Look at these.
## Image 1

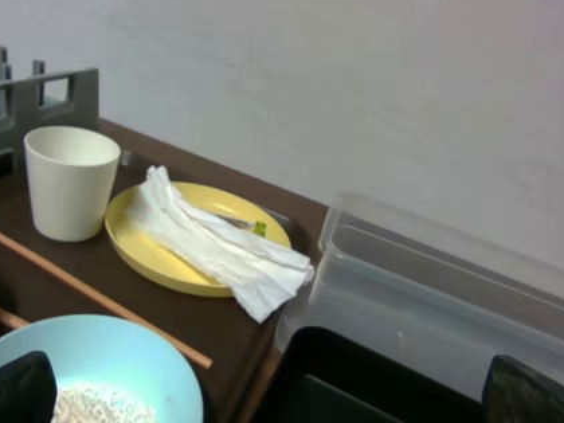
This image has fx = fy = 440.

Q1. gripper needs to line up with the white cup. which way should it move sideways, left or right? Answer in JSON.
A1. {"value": "left"}

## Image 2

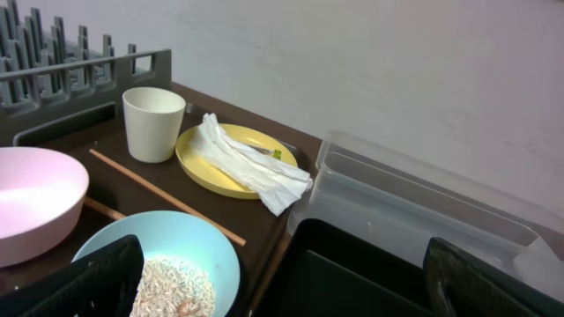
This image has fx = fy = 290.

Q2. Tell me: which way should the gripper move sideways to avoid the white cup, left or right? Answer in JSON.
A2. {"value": "right"}

